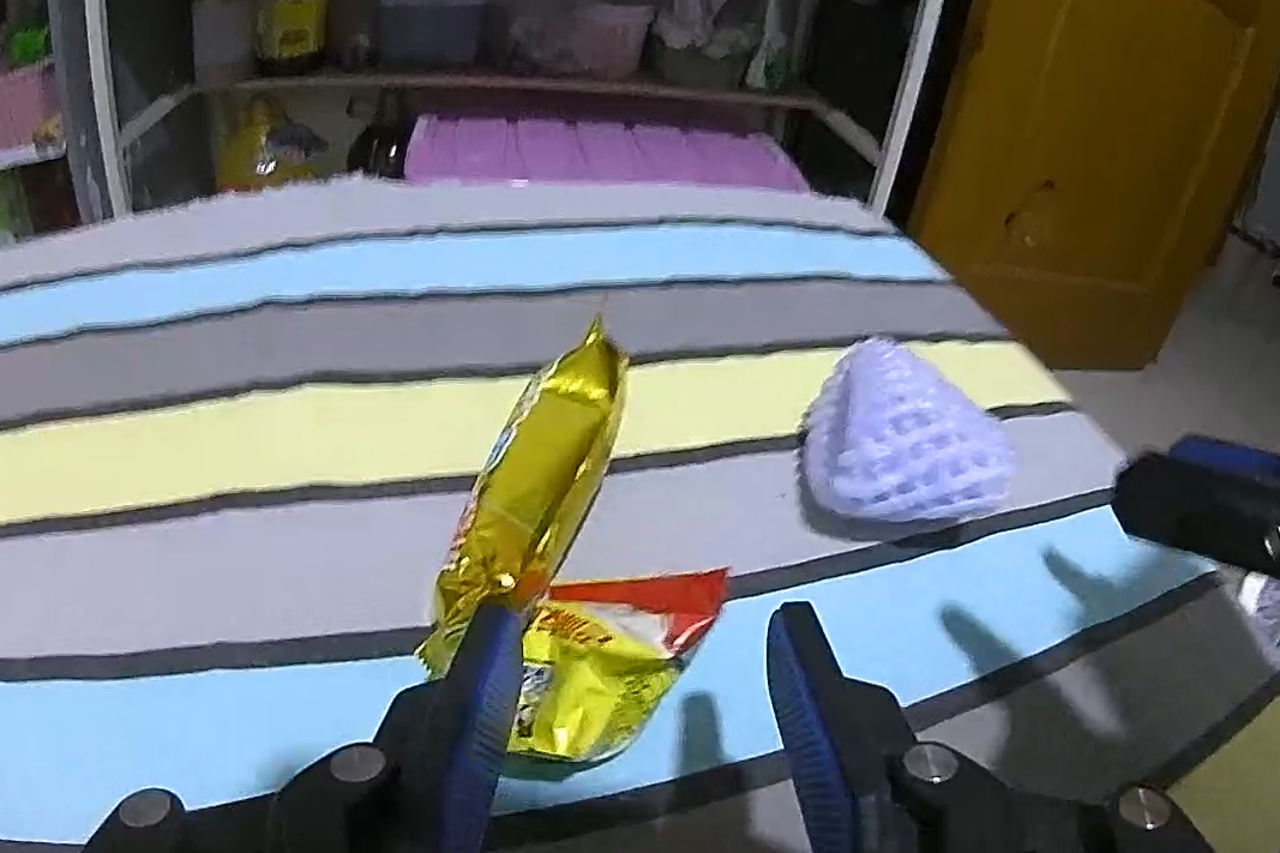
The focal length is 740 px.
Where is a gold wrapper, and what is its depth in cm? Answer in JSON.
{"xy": [541, 476], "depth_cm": 18.5}
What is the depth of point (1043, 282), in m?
1.177
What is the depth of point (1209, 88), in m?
0.951
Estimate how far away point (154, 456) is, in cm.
19.5
